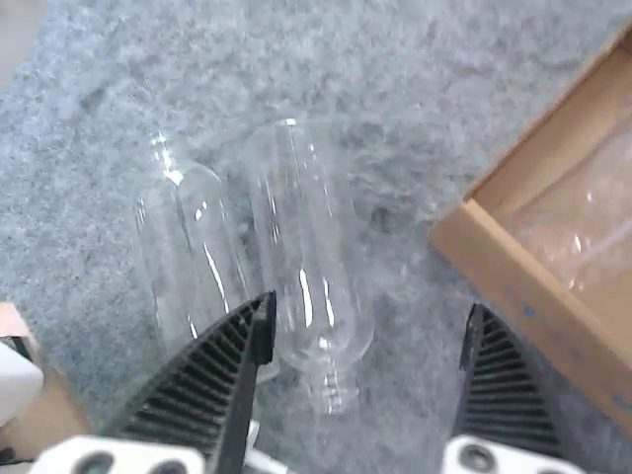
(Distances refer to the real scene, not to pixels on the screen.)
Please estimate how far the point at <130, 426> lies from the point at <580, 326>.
approx 14.1 centimeters

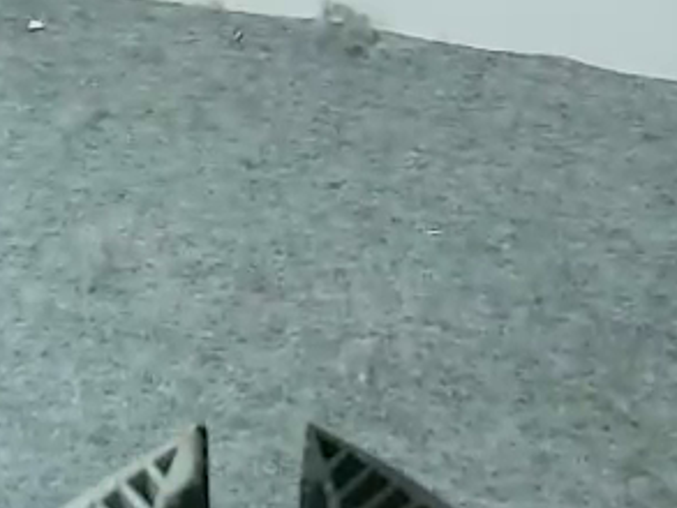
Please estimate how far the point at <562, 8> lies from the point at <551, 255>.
approx 15.5 centimeters

